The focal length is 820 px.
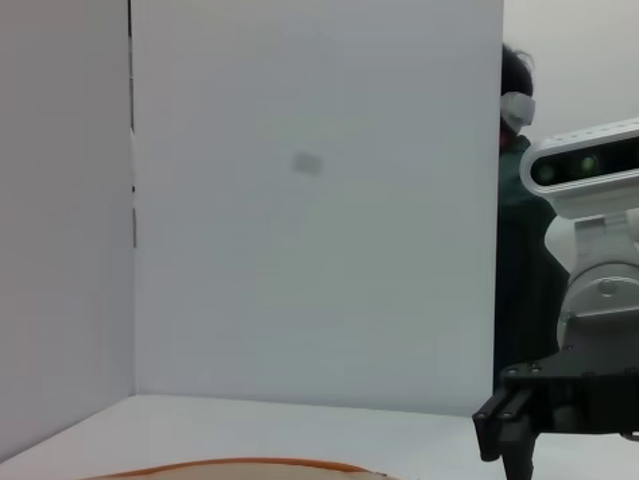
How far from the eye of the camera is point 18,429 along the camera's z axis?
2.258 feet

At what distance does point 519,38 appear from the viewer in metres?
2.193

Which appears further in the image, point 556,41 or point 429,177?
point 556,41

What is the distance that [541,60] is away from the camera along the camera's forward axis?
7.174 ft

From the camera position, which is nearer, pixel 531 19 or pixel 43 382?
pixel 43 382

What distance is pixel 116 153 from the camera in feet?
2.719

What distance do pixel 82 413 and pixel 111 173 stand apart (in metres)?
0.234

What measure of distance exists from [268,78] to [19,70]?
0.241 meters

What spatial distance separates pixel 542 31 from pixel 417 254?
155.5 cm

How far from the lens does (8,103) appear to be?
2.218ft

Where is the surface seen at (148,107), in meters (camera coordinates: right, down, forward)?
(-0.174, -0.135, 0.851)

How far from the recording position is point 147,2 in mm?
842

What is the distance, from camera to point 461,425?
0.767 metres

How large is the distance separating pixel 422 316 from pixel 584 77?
5.119 ft

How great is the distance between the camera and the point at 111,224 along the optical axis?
2.692 ft

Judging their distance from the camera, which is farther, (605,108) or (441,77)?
(605,108)

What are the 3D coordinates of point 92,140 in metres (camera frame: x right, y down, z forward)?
(-0.214, -0.093, 0.787)

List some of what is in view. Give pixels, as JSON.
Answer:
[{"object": "person", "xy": [515, 107]}]
